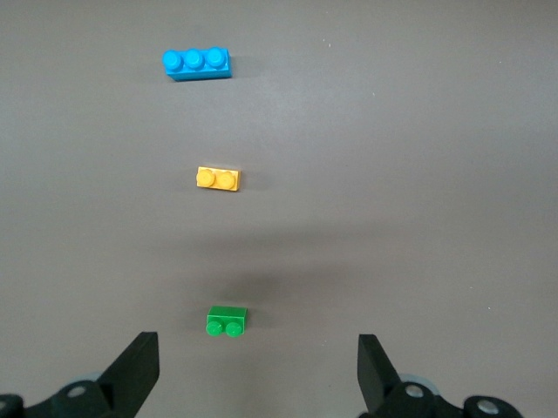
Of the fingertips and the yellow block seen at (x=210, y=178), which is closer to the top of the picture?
the yellow block seen at (x=210, y=178)
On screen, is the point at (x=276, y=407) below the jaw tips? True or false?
true
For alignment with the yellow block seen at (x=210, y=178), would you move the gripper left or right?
left
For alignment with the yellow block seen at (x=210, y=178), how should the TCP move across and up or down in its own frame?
left 10.1 cm; up 8.4 cm
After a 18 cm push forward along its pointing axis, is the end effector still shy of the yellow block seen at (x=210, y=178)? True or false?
true
